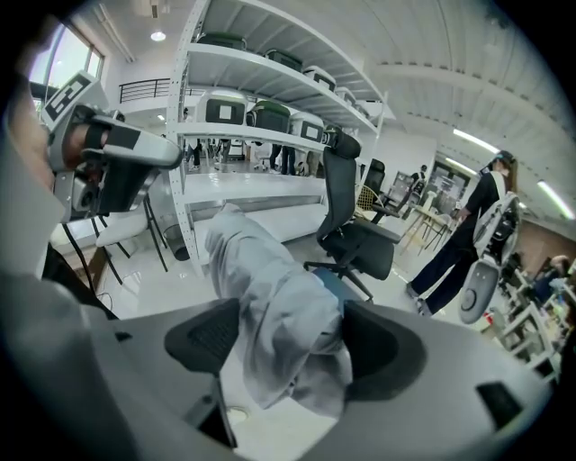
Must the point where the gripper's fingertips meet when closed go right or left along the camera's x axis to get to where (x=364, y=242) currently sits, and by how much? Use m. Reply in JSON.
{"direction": "right", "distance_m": 0.386}

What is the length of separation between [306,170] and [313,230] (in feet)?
8.234

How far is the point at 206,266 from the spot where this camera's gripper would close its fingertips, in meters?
1.196

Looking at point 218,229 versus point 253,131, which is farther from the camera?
point 253,131

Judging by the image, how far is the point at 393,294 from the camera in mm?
1129

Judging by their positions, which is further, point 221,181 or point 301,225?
point 301,225

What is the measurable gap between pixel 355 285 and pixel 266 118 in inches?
61.90

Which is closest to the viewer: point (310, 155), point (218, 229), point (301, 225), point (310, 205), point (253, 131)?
point (218, 229)

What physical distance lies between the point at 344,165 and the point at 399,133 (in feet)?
15.910

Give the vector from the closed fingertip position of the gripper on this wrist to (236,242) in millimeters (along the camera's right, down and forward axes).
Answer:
(-57, -40, 50)

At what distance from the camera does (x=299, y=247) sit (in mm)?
1517

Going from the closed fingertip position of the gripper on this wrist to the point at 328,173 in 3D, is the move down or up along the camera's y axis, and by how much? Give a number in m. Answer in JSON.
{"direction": "up", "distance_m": 0.387}

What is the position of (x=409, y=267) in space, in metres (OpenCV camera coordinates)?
(1.631, 0.489, 1.484)

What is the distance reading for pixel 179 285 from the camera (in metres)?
0.841

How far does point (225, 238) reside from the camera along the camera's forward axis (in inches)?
6.21

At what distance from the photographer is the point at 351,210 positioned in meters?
1.036

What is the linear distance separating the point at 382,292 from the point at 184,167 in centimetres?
217.2

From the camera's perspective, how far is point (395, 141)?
3376 millimetres

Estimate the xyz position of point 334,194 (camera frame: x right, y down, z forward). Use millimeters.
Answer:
(270, -227, 791)

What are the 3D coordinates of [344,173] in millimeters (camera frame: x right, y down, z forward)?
(372, -403, 853)

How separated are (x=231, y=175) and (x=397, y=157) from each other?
5182 millimetres

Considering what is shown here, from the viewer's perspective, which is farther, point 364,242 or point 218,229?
point 364,242

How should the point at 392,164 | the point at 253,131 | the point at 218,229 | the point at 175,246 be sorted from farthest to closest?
1. the point at 392,164
2. the point at 175,246
3. the point at 253,131
4. the point at 218,229

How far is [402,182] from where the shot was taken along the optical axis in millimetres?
3642

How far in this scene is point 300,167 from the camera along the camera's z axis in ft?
11.261

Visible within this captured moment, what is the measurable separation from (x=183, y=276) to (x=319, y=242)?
1124mm

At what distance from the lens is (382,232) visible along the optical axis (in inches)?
22.21
